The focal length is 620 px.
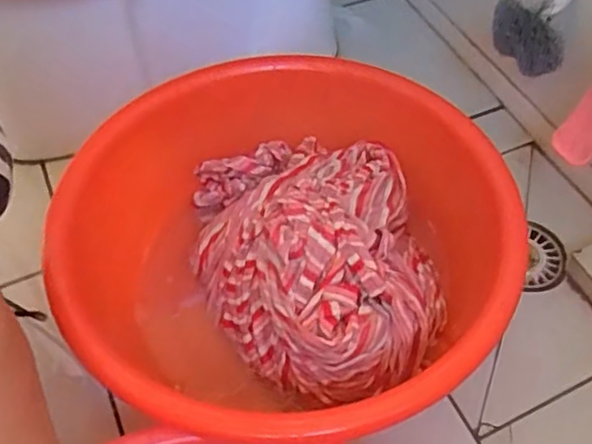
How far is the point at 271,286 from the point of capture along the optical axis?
585 millimetres

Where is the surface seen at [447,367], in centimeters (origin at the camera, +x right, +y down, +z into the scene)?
(12.0, 11.4, 47.9)

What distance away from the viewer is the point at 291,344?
1.840 feet

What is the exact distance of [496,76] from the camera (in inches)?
33.46

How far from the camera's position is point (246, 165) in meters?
0.719

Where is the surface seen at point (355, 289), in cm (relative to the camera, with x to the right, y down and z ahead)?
(5.5, 6.1, 55.9)

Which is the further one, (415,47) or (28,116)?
(415,47)

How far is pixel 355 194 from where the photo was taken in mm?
626

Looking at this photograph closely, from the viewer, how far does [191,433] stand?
0.463 meters

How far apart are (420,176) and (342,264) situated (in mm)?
194

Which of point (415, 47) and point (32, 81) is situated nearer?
point (32, 81)

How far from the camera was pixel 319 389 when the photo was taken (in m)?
0.570

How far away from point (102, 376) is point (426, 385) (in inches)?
9.85

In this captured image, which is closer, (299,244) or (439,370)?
(439,370)

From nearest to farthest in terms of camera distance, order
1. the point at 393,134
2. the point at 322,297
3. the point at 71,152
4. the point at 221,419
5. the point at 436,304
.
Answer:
the point at 221,419, the point at 322,297, the point at 436,304, the point at 393,134, the point at 71,152

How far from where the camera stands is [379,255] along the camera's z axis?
0.590m

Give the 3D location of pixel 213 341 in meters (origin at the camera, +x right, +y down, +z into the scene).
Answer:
(-0.086, 0.127, 0.668)

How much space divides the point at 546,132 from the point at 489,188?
25.6 cm

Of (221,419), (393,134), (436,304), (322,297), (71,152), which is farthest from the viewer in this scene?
(71,152)

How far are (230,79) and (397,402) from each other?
1.371 ft

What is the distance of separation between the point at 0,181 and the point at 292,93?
37.2 cm

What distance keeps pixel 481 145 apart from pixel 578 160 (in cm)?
14.1

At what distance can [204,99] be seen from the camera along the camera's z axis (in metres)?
0.712
